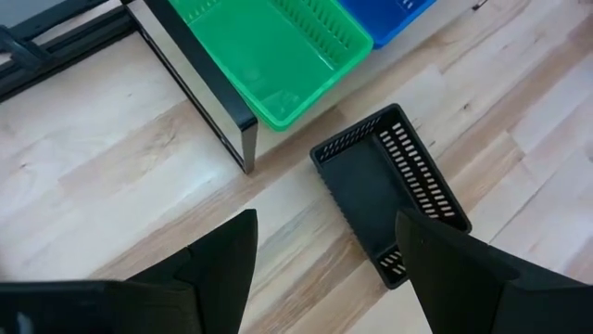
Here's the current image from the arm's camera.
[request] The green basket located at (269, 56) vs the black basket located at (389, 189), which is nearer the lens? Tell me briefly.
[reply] the green basket
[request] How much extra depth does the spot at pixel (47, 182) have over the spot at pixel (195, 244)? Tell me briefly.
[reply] 0.217 m farther.
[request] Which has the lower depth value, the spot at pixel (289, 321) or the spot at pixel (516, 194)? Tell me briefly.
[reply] That's the spot at pixel (289, 321).
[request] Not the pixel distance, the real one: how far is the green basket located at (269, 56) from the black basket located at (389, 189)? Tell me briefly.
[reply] They're about 0.204 m apart.
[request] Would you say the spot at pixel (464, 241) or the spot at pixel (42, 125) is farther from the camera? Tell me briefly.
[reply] The spot at pixel (42, 125) is the farther one.
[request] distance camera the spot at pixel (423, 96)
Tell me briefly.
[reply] Around 0.391 m.
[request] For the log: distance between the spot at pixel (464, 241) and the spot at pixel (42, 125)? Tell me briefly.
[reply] Roughly 0.383 m in a straight line.
